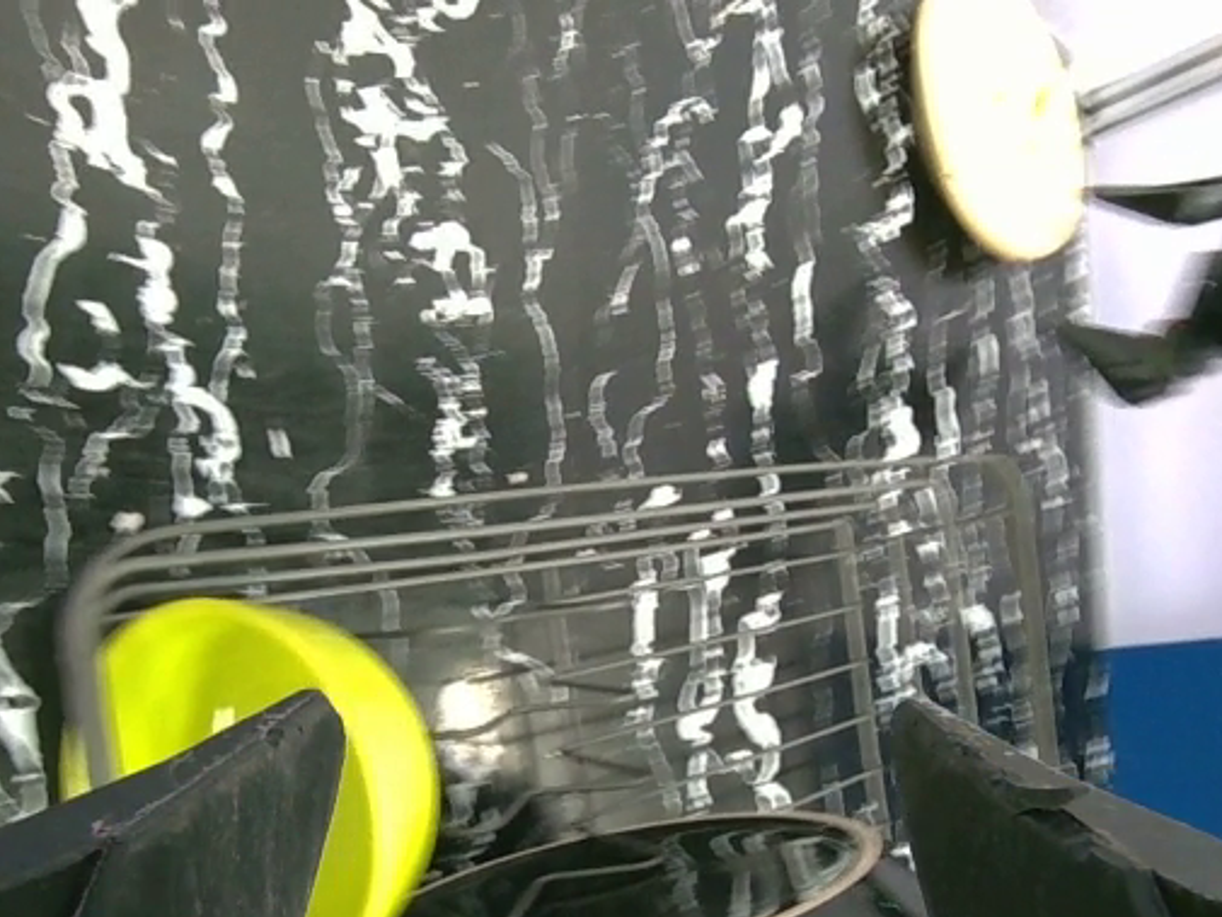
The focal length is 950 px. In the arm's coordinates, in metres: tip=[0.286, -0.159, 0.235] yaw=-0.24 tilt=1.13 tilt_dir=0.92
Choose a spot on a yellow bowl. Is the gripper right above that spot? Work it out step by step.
Yellow bowl: at (202, 664)
Where the gripper would land: (205, 698)
Gap right in the image ≈ -0.018 m
Gap up in the image ≈ 0.011 m
Image right, in the arm's axes = (cos(yaw), sin(yaw)) = (cos(-0.24), sin(-0.24)) = (0.971, -0.238)
Image up, in the arm's axes = (-sin(yaw), cos(yaw)) = (0.238, 0.971)
Move = gap right × image right + gap up × image up = -0.018 × (0.971, -0.238) + 0.011 × (0.238, 0.971) = (-0.015, 0.015) m
Target = tip + move = (0.286, -0.159) + (-0.015, 0.015) = (0.271, -0.144) m
Distance to move = √((-0.015)² + 0.015²) = 0.021 m
Lined up (within 0.02 m)? 0.021 ≥ 0.02, so no
